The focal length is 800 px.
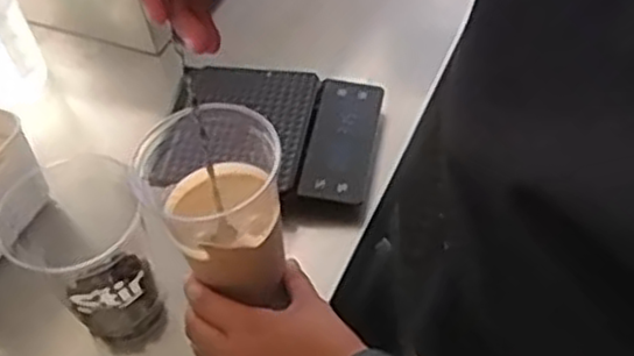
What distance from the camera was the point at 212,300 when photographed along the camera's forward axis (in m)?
0.543

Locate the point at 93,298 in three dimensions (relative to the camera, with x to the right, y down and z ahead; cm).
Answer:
(-14.8, 8.1, 53.7)

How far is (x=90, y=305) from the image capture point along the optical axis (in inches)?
21.38

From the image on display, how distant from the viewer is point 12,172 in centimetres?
61.8

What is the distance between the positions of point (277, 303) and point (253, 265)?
3.3 centimetres

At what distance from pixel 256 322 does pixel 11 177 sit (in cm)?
23.7

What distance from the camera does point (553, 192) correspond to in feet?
0.957

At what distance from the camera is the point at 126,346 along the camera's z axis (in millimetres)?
602

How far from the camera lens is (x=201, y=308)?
1.789 ft

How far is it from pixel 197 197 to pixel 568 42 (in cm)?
31.8

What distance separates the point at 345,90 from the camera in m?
0.698

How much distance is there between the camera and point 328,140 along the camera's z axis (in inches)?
26.20

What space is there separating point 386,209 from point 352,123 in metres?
0.084

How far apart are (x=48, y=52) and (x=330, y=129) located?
12.44 inches

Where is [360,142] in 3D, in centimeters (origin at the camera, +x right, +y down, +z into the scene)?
(3.7, -2.9, 66.6)

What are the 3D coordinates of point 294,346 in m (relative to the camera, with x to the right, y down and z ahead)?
(-0.015, 0.110, 0.517)

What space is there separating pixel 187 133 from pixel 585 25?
0.319m

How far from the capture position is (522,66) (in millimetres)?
346
